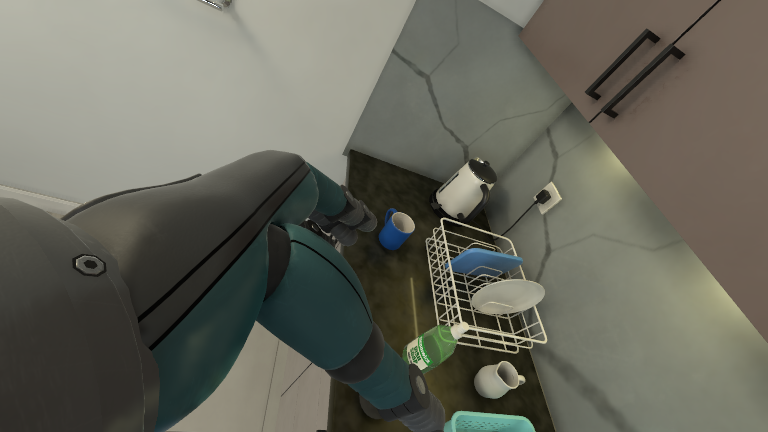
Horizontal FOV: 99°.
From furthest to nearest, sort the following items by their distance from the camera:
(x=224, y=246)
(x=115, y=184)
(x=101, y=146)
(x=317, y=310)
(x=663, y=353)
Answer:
(x=115, y=184) > (x=101, y=146) > (x=663, y=353) > (x=317, y=310) > (x=224, y=246)

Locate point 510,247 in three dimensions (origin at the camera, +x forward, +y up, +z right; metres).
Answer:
(1.209, -0.116, 0.466)

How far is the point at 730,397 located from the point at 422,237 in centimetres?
76.6

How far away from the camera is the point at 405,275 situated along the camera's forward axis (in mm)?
976

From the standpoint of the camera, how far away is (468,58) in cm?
101.5

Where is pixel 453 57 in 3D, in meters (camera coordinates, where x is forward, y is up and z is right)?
(1.011, 0.488, 0.214)

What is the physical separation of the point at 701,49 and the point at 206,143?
4.437 ft

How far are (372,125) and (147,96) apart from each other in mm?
747

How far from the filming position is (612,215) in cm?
89.3

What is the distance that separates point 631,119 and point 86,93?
1.500 meters

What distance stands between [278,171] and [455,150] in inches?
48.40

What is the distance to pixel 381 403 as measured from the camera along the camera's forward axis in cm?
11.9

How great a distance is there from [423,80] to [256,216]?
1.086m

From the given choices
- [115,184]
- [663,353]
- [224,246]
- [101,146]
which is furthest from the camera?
[115,184]

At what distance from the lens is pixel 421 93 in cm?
109.5

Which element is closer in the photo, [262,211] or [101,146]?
[262,211]

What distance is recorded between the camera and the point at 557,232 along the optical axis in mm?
1040

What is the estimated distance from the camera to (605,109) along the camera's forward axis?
1.917 ft

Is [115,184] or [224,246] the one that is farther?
[115,184]

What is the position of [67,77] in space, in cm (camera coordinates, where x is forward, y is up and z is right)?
(102.7, 43.3, -99.0)

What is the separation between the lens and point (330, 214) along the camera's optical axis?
172 mm

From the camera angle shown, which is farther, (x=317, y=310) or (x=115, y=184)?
(x=115, y=184)

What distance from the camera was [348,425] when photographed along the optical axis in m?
0.659
